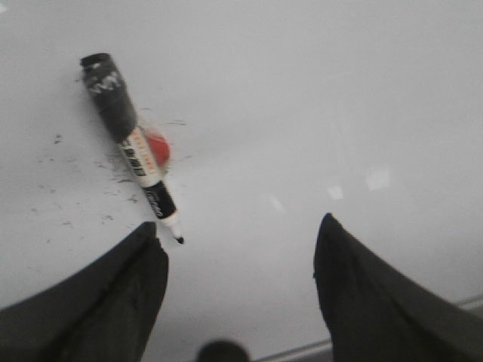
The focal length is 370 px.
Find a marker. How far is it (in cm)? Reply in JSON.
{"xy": [103, 79], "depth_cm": 19.2}
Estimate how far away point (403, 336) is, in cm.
6.9
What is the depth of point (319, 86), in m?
0.25
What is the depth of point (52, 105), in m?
0.23
